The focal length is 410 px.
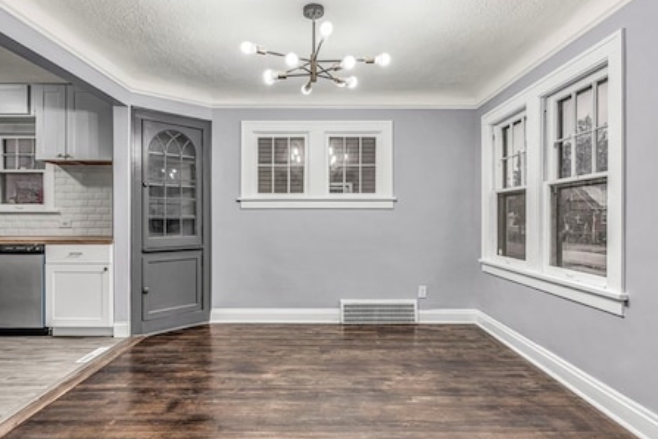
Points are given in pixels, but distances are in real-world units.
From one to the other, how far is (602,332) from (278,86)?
3360 mm

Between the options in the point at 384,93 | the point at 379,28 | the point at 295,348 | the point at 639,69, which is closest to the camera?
the point at 639,69

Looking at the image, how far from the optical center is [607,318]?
2510mm

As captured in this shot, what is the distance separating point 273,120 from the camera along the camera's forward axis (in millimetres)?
4462

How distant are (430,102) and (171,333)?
3.65m

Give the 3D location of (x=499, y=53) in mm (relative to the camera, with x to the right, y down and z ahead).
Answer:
(1387, -1352, 3408)

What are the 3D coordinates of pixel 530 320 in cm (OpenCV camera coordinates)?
(163, 82, 338)

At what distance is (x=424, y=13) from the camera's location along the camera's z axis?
8.95 ft

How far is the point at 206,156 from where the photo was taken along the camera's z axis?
438 centimetres

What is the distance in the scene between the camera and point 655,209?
2.15 m

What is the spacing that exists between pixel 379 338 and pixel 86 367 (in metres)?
2.52

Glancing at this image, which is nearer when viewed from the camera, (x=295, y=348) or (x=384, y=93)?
(x=295, y=348)

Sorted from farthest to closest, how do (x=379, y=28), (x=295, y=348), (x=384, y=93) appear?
1. (x=384, y=93)
2. (x=295, y=348)
3. (x=379, y=28)

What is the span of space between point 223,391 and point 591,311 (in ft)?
8.00

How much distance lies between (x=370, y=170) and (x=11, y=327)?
155 inches

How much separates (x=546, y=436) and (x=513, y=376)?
0.85 metres

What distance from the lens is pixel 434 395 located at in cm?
268

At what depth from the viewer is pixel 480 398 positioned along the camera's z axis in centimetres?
265

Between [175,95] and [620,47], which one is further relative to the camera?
[175,95]

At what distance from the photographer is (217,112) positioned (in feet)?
14.5

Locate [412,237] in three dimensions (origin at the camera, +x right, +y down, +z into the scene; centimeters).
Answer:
(91, 20, 451)

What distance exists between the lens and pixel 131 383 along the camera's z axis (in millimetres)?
2782

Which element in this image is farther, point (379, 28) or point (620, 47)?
point (379, 28)
